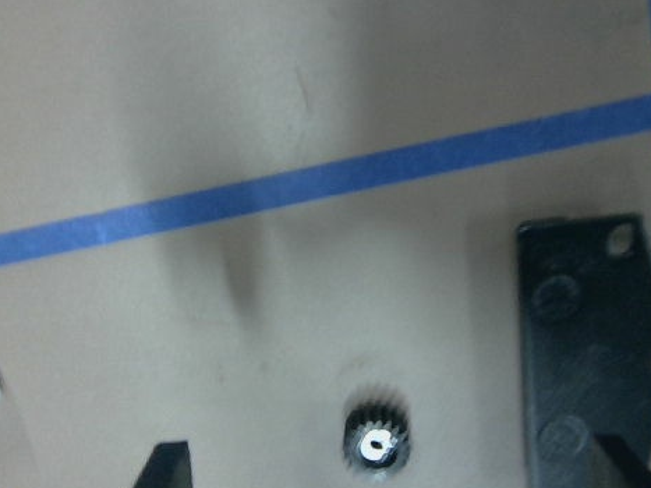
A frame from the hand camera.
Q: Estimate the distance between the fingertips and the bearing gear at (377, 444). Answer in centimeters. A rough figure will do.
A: around 5 centimeters
